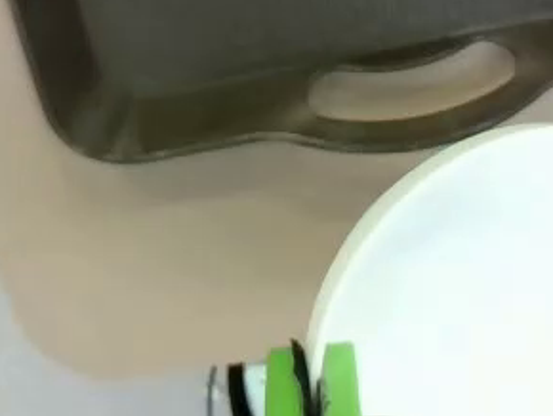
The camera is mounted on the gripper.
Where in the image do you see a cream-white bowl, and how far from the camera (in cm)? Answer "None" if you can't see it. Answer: (515, 304), 15.9 cm
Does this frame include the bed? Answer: no
